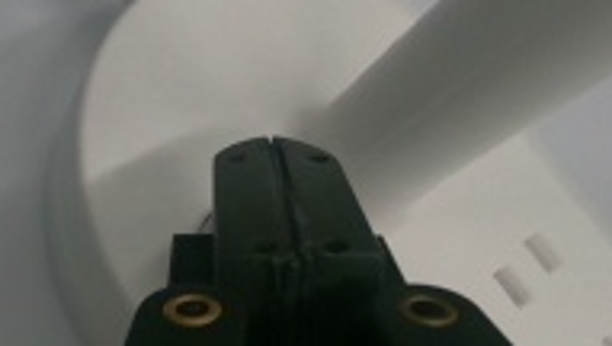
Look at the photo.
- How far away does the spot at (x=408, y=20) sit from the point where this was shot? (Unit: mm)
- ~159 millimeters
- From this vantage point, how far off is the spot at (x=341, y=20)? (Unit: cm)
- ~14.9 centimeters
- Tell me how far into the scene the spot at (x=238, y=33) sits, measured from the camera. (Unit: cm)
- ~13.4 centimeters
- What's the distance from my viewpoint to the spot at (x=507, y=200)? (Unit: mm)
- ~152 millimeters
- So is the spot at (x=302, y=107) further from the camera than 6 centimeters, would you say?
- yes
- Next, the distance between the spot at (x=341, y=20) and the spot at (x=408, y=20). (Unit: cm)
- ~1.8 centimeters
